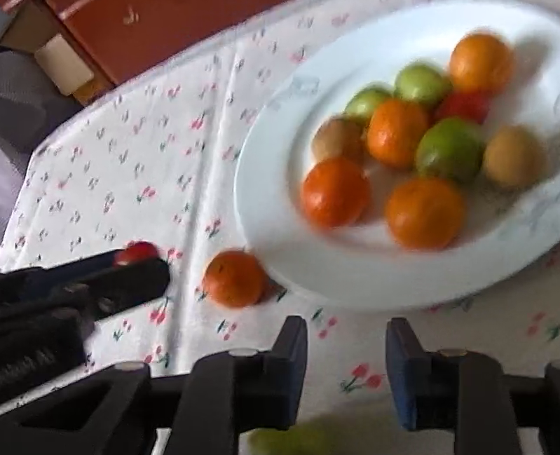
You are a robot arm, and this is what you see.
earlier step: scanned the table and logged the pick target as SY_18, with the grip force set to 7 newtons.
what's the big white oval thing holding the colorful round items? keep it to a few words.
a white plate
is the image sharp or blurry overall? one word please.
blurry
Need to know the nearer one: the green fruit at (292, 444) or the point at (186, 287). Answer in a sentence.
The green fruit at (292, 444) is the nearer one.
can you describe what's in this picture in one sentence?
a black gripper is over a table with a floral cloth, near a white plate of small round orange, green, red and brownish items, with another orange one sitting just off the plate.
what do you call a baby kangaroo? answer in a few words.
a joey
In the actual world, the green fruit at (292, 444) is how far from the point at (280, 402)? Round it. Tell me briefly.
Just about 9 centimeters.
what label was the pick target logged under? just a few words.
SY_18
